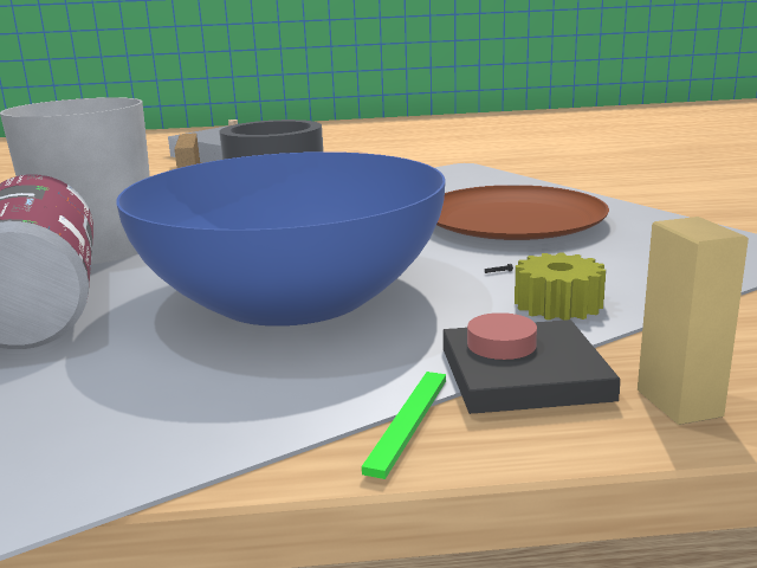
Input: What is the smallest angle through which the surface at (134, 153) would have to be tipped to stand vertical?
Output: roughly 3 degrees
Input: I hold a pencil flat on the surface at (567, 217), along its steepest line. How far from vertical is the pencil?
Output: roughly 90 degrees
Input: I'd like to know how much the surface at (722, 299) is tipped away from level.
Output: roughly 90 degrees
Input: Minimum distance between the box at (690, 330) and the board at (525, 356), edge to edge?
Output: roughly 1.2 cm
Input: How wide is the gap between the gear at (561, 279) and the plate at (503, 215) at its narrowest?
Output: roughly 6.7 cm
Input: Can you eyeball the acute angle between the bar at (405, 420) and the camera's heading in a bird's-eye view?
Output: roughly 22 degrees
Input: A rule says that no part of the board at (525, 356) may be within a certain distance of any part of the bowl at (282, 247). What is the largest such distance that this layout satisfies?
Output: roughly 4.1 cm
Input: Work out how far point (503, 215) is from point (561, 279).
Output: roughly 18.5 cm
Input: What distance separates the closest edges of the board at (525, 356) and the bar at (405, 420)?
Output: roughly 0.4 cm
